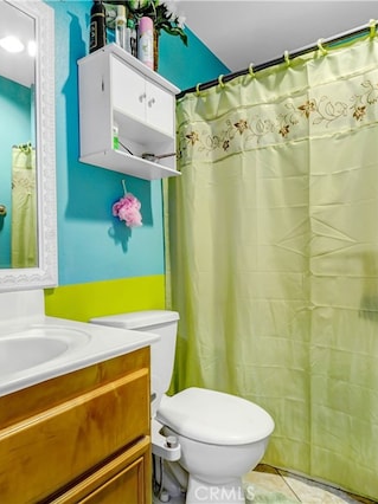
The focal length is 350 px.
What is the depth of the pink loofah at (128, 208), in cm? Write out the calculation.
Edges: (129, 192), (129, 227)
Real span: about 15.6 cm
Span in the image = 227 - 192 = 35 px
Distance = focal length * real span / span in the image = 350 * 15.6 / 35 = 156.0 cm
